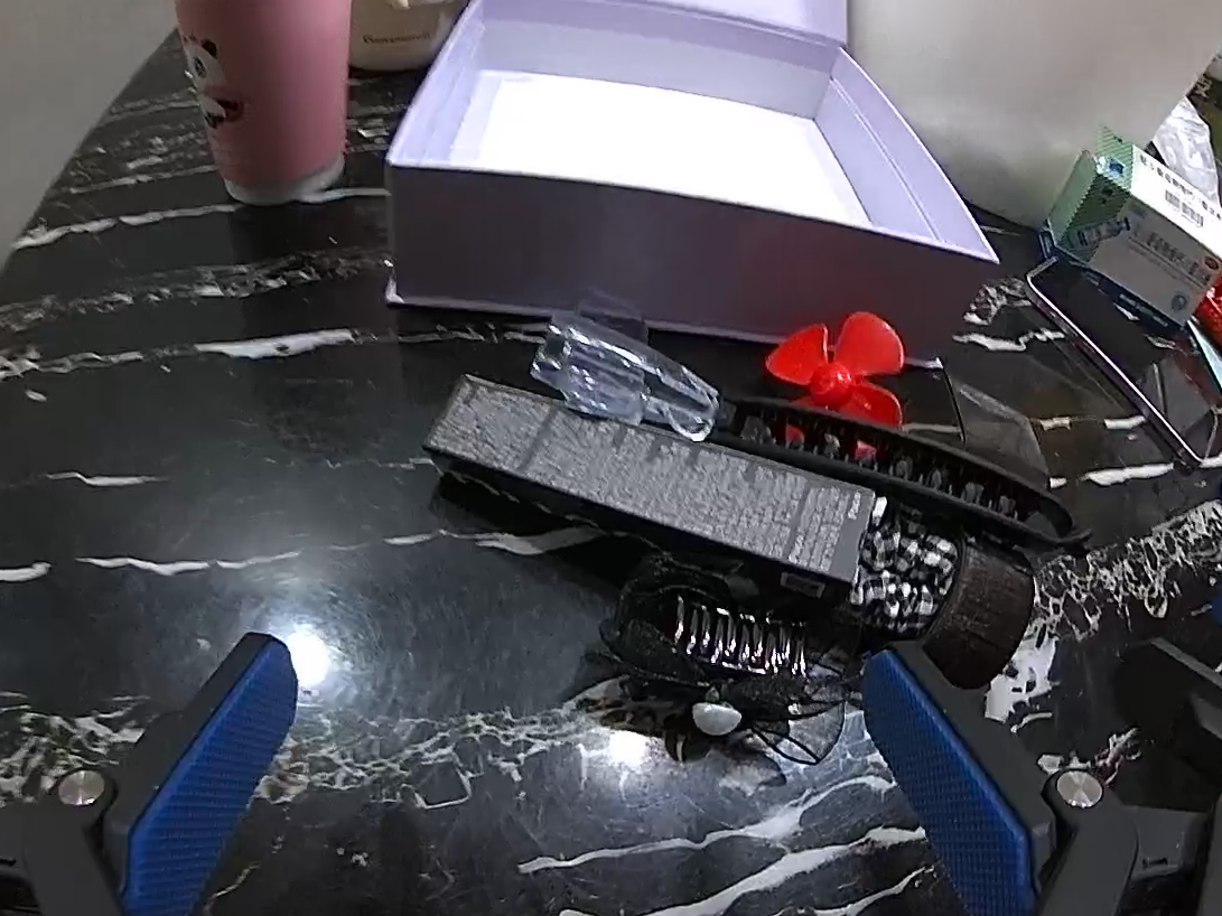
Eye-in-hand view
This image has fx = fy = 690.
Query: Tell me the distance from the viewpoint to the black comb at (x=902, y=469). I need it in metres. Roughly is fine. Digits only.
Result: 0.18
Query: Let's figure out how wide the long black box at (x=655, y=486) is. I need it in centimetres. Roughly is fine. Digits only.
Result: 3
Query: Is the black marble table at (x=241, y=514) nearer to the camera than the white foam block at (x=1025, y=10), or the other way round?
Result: black marble table
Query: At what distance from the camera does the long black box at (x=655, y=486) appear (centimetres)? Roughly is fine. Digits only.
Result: 17
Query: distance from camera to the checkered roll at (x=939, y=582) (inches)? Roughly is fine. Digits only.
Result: 6
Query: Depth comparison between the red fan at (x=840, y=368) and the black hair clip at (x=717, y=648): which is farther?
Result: red fan
